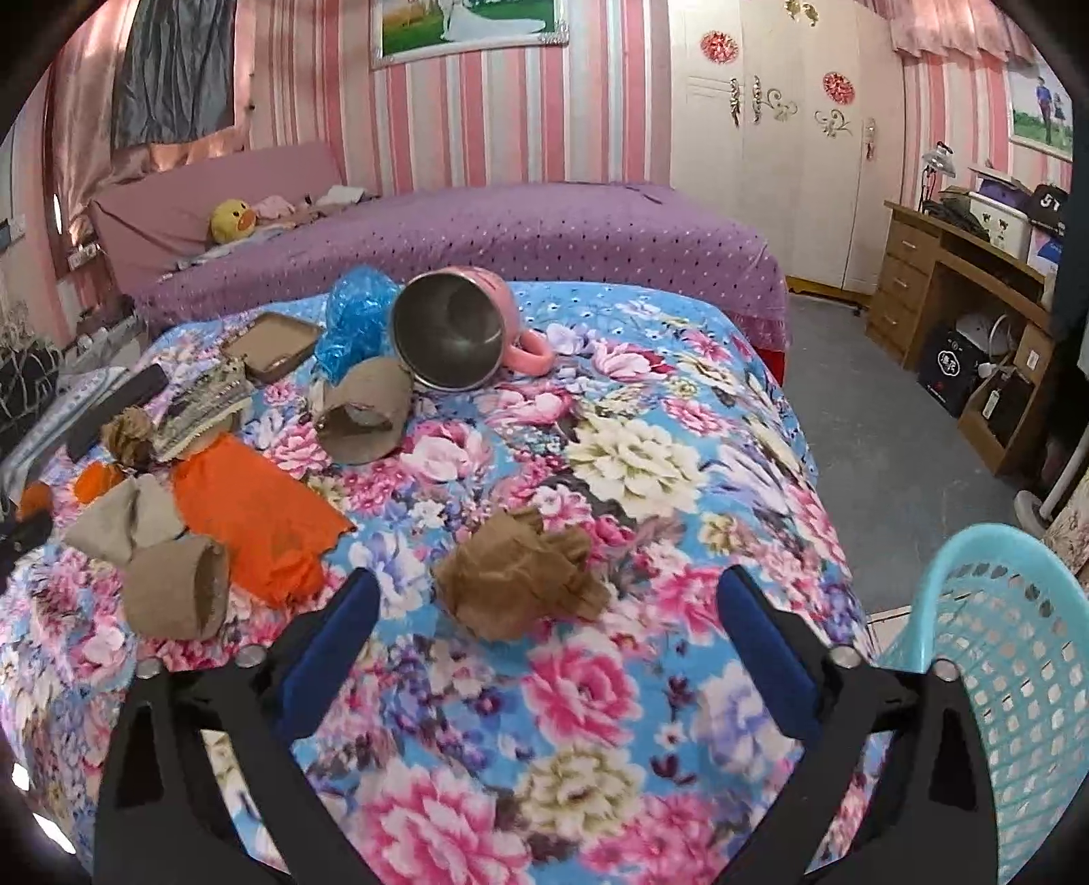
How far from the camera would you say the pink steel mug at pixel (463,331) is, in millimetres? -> The camera is 287 mm from the pink steel mug at pixel (463,331).
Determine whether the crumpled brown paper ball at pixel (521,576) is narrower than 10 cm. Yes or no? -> Yes.
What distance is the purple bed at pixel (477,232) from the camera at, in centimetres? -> It's about 86 cm away.
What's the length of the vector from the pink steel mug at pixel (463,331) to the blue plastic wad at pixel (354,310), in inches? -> It's about 3 in.
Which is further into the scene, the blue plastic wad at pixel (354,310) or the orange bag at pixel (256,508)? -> The blue plastic wad, I'd say.
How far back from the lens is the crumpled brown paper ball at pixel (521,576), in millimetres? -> I'd estimate 121 mm.
